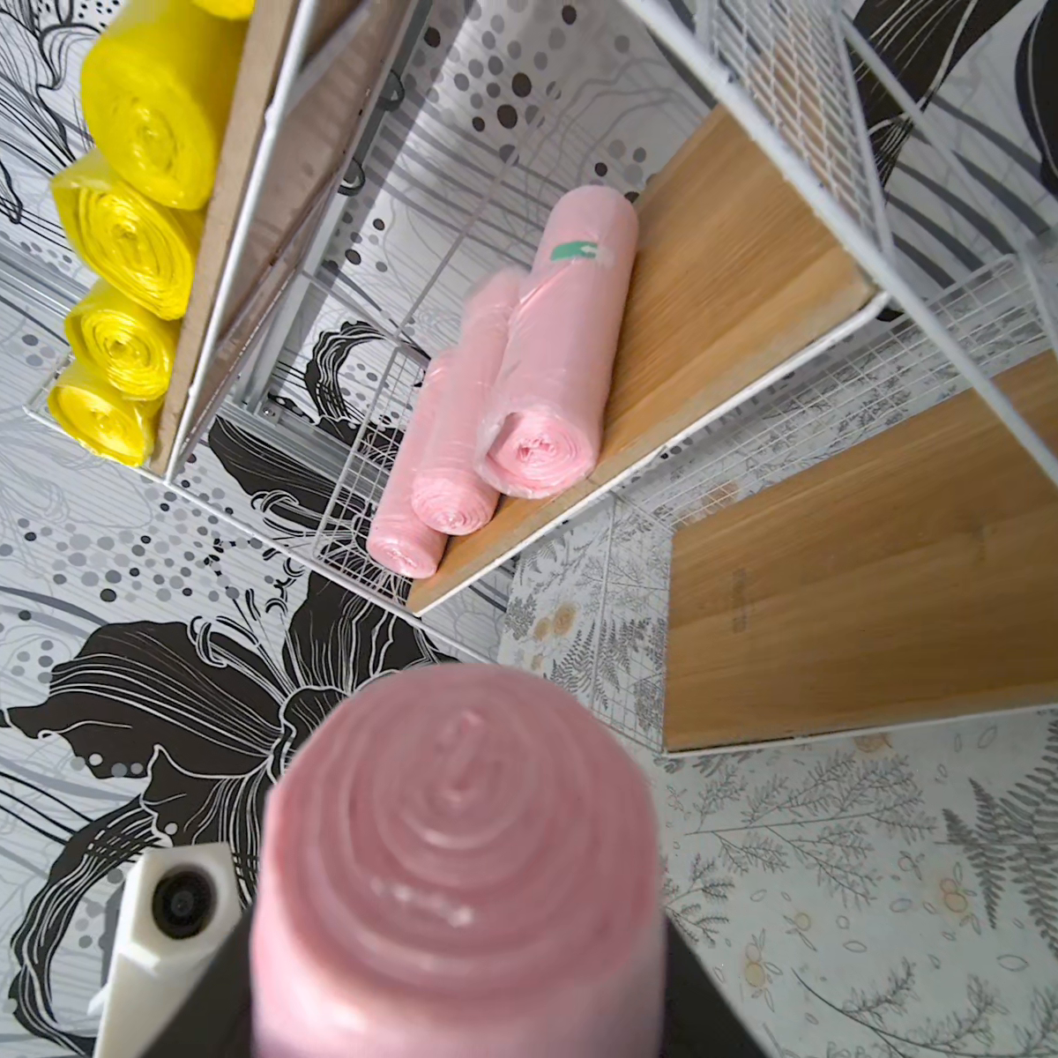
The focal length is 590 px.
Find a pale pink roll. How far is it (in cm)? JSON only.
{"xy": [540, 431], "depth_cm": 24.4}
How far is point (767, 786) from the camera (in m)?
0.39
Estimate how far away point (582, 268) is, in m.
0.27
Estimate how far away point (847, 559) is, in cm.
39.6
